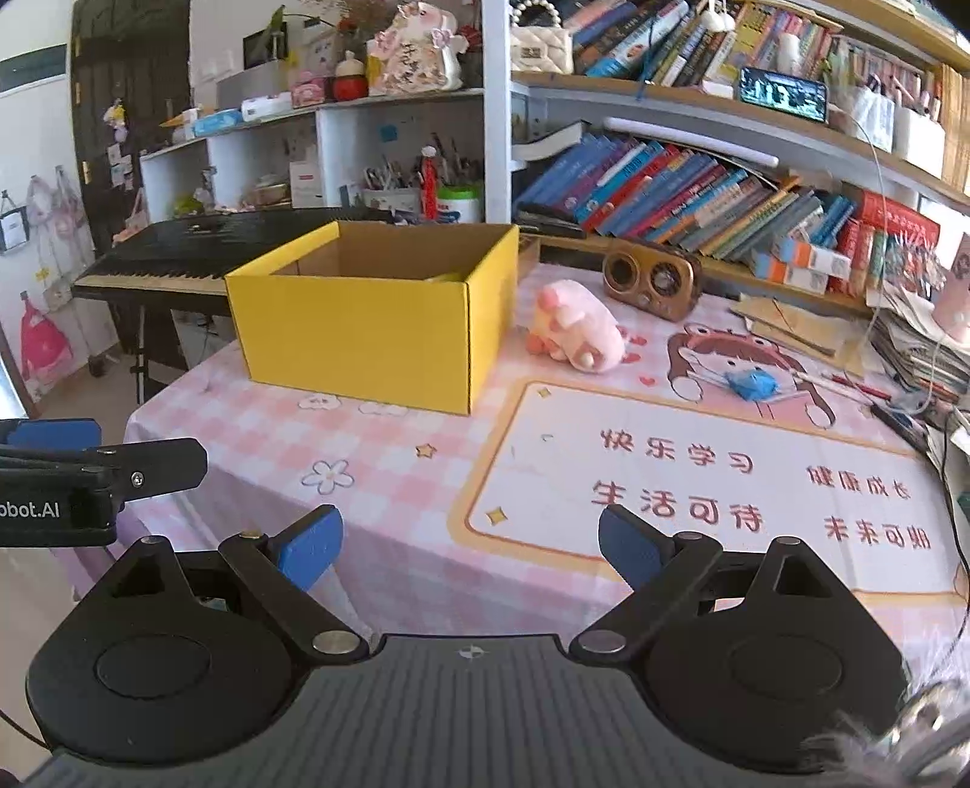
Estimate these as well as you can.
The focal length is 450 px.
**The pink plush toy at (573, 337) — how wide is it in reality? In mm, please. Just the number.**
96

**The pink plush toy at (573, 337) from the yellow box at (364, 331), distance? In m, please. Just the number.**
0.199

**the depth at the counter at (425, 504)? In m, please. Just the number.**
0.309

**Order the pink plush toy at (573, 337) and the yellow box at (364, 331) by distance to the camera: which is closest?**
yellow box

